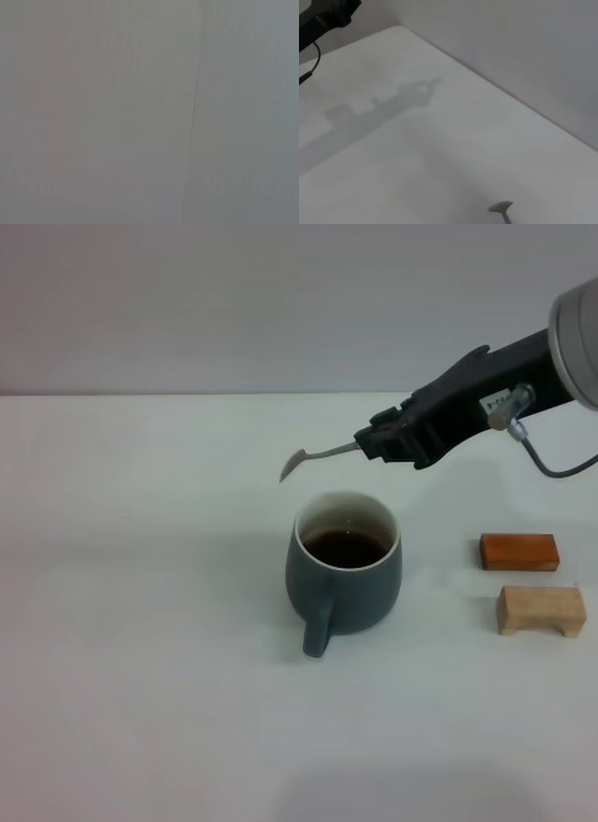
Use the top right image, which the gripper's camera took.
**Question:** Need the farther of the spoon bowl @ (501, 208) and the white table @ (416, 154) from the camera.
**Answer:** white table

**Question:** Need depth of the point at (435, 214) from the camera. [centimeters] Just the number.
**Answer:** 40.1

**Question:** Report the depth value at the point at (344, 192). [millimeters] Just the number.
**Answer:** 433

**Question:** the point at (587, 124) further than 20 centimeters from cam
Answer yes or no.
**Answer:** yes

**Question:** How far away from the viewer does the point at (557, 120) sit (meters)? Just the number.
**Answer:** 0.488

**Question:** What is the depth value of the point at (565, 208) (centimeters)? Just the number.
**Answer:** 39.7

